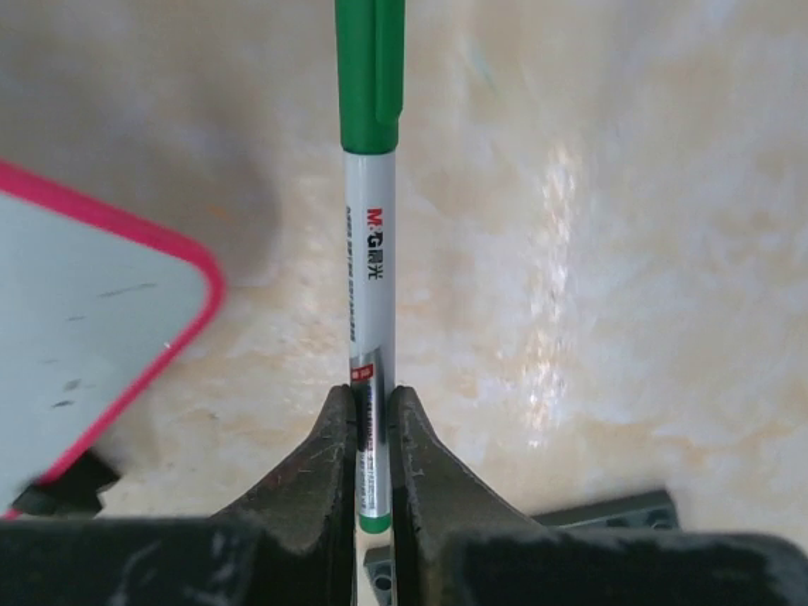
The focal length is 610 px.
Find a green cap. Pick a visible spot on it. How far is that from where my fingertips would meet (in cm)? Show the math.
Where the fingertips would meet: pixel (379, 399), depth ≈ 14.9 cm
Green cap: pixel (363, 71), depth ≈ 10.3 cm
Forward = object depth − fingertip depth = 10.3 − 14.9 = -4.6 cm
Right of the fingertips ≈ -0.2 cm
Down from the fingertips ≈ -6.2 cm
Total distance = √(forward² + right² + down²) = √((-4.6)² + (-0.2)² + (-6.2)²) = 7.7 cm
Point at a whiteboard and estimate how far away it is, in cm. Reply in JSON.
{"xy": [2, 303], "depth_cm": 16.1}
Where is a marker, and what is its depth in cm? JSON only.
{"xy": [372, 304], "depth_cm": 12.8}
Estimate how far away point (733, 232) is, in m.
0.21
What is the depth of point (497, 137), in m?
0.21
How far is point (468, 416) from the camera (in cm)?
24.0
